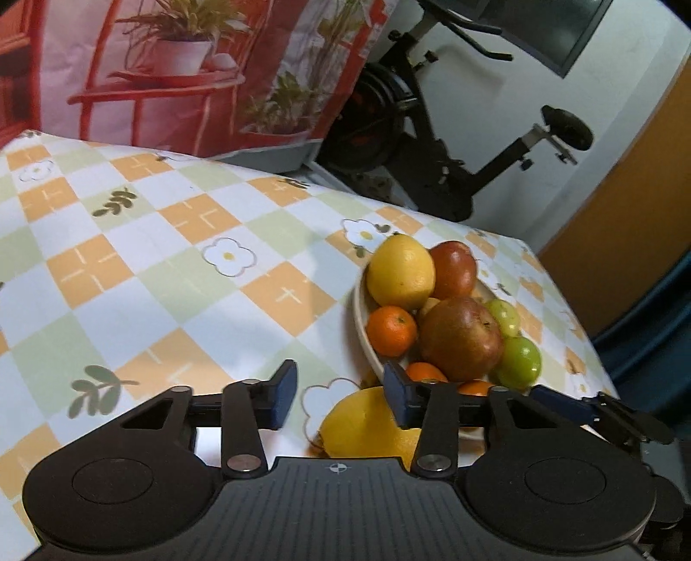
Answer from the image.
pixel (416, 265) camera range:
24 centimeters.
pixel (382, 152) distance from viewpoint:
119 centimeters.
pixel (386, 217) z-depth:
39 centimeters.
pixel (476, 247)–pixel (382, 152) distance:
89 centimeters.
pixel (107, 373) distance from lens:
15 centimeters.
